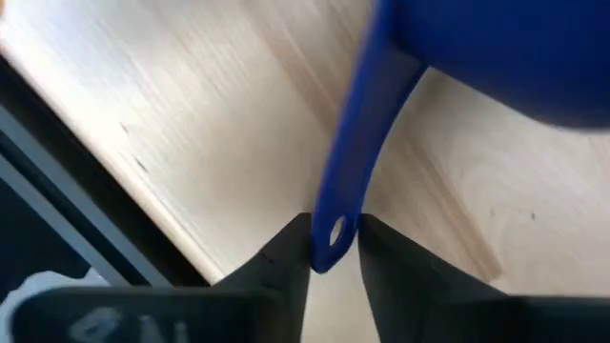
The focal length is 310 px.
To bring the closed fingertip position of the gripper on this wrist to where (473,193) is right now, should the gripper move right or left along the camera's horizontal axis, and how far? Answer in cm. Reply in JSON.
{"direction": "right", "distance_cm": 5.1}

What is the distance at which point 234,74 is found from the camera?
0.10m

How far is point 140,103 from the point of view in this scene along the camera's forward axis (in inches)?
3.99

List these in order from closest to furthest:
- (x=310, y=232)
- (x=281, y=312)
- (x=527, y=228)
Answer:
(x=281, y=312)
(x=310, y=232)
(x=527, y=228)

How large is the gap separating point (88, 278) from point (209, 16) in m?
0.11

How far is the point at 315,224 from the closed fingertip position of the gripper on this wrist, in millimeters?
15

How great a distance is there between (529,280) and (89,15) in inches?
7.10

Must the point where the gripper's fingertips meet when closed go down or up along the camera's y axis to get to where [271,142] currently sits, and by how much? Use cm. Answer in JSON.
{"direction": "up", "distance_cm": 2.8}

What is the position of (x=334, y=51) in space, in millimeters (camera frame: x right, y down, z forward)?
(10, -37, 97)

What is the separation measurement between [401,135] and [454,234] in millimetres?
43

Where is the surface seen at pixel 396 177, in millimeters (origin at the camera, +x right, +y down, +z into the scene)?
(33, 3, 108)

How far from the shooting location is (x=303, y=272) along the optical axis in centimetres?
8.1

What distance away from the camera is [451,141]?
0.344 ft

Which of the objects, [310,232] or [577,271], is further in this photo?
[577,271]

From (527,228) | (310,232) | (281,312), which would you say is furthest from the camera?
(527,228)

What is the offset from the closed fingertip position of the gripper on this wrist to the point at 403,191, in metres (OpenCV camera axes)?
(0.025, -0.011, 0.000)

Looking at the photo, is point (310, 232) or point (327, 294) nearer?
point (310, 232)

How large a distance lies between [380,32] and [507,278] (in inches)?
4.23

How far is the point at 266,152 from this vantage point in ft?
0.35

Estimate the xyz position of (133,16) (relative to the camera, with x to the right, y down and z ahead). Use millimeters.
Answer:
(-52, -47, 94)

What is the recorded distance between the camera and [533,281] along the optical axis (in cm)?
11.9

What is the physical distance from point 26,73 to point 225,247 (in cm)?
8.7

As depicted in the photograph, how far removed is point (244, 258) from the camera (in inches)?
4.59

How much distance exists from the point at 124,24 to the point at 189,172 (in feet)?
0.17

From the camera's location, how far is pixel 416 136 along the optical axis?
4.11 inches

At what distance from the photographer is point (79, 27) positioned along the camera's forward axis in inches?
3.74

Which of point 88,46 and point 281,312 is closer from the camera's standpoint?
point 281,312
